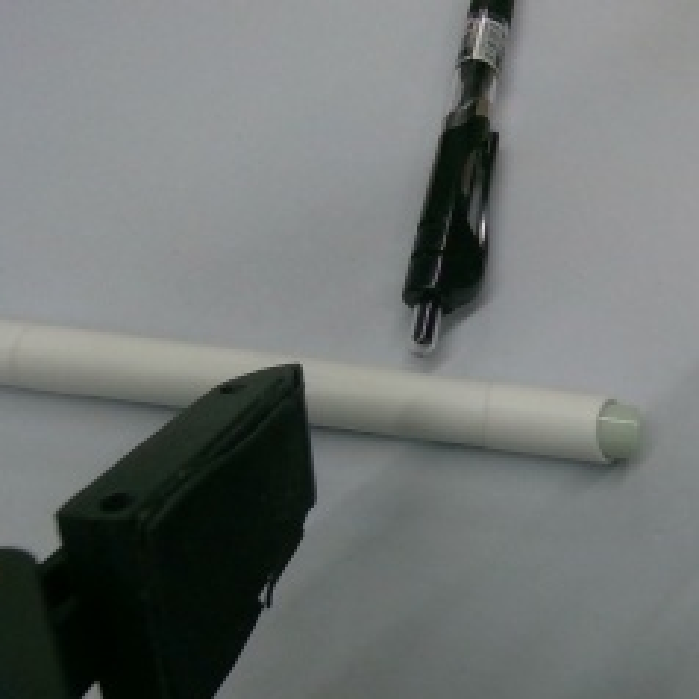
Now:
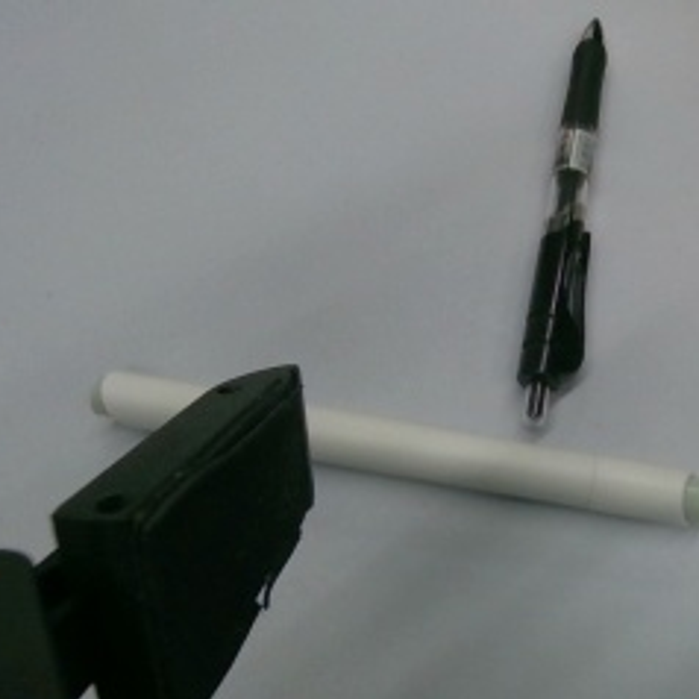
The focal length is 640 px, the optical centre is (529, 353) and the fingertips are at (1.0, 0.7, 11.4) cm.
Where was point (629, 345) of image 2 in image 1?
[543, 257]
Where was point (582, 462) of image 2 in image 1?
[474, 392]
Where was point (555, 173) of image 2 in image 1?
[458, 65]
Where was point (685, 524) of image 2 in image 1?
[605, 461]
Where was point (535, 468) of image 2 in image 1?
[419, 402]
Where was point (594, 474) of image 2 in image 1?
[486, 406]
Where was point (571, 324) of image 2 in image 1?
[470, 237]
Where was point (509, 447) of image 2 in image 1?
[390, 379]
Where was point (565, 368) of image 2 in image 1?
[461, 284]
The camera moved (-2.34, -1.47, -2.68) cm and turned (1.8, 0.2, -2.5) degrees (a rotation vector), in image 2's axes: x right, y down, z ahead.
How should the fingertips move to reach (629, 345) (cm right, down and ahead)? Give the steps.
Same point in image 1: (543, 257)
Lens distortion: small
With the camera's turn undone = (543, 257) rotated by (-1.8, -0.2, 2.5) degrees = (544, 278)
Disparity in x = 544 − 629 = -85 px
Pixels from centre = 544 − 529 = 15 px
Depth = (focal length × move right − pixels from centre × move ahead) / disparity = (640 × (-2.34) − 15 × (-2.68)) / (-85) = (-1497.6 − (-40.2)) / (-85) = -1457.4 / (-85) = 17.1 cm
Right of the camera = (x − centre x) × depth / focal length = (629 − 529) × 17.1 / 640 = 2.7 cm
Down from the camera = (y − centre y) × depth / focal length = (345 − 353) × 17.1 / 640 = -0.2 cm
From the fingertips = (right, down, depth) − fingertips = (2.7, -0.2, 17.1) − (1.0, 0.7, 11.4) = (1.7, -0.9, 5.7) cm
Would the fingertips close on that exact spot? no
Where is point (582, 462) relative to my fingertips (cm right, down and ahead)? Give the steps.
Same point in image 1: (474, 392)
Lens distortion: small
With the camera's turn undone = (474, 392) rotated by (-1.8, -0.2, 2.5) degrees = (470, 410)
Disparity in x = 470 − 582 = -112 px
Pixels from centre = 470 − 529 = -59 px
Depth = (focal length × move right − pixels from centre × move ahead) / disparity = (640 × (-2.34) − (-59) × (-2.68)) / (-112) = (-1497.6 − 158.12) / (-112) = -1655.72 / (-112) = 14.8 cm
Right of the camera = (x − centre x) × depth / focal length = (582 − 529) × 14.8 / 640 = 1.2 cm
Down from the camera = (y − centre y) × depth / focal length = (462 − 353) × 14.8 / 640 = 2.5 cm
From the fingertips = (right, down, depth) − fingertips = (1.2, 2.5, 14.8) − (1.0, 0.7, 11.4) = (0.2, 1.8, 3.4) cm
Would the fingertips close on that exact spot? no
